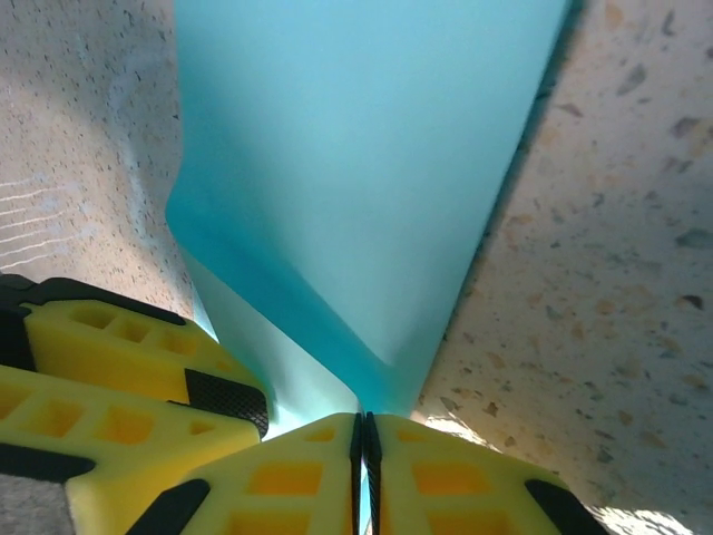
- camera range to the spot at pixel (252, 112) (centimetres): 10.0
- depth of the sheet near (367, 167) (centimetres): 8.3
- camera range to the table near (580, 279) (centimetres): 6.4
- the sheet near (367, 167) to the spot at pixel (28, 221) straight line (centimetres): 34.9
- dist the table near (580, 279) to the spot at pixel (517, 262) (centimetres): 1.0
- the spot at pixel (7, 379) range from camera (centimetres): 8.5
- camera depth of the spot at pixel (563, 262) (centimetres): 6.4
